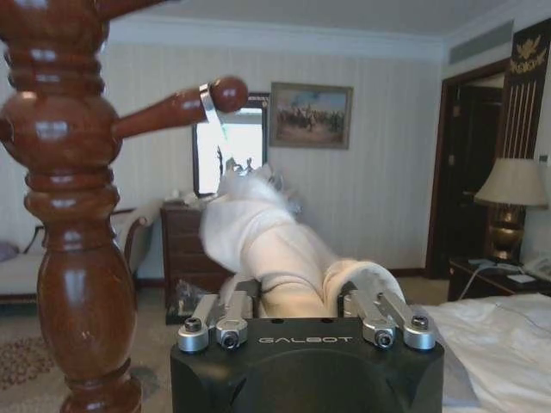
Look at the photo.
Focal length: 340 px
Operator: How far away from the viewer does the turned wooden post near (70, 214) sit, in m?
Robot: It's roughly 0.271 metres from the lens.
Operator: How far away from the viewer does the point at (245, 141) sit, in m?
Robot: It's roughly 3.112 metres from the lens.
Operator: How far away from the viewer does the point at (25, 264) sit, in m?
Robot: It's roughly 2.680 metres from the lens.
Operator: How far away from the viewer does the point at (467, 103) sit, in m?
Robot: It's roughly 3.230 metres from the lens.
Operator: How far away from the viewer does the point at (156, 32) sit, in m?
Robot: It's roughly 2.847 metres from the lens.
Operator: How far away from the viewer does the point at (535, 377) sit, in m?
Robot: It's roughly 1.123 metres from the lens.
